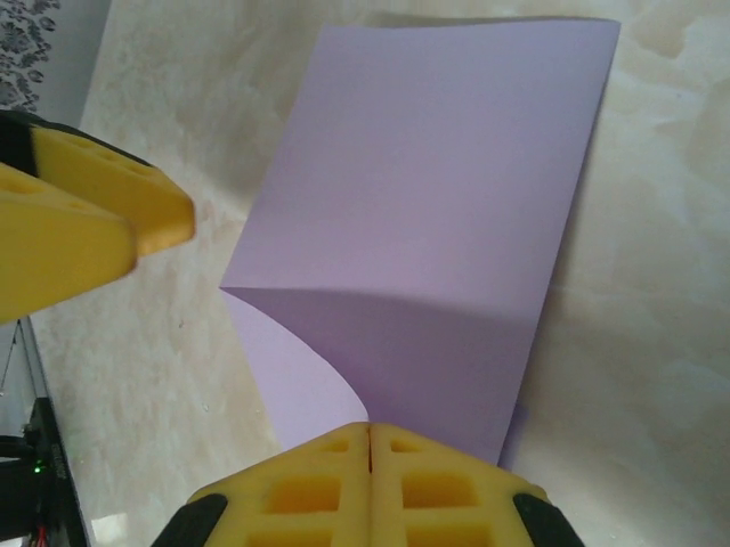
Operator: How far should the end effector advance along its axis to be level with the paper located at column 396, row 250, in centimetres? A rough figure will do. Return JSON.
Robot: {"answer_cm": 7}
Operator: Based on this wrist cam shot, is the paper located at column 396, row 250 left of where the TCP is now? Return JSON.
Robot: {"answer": false}
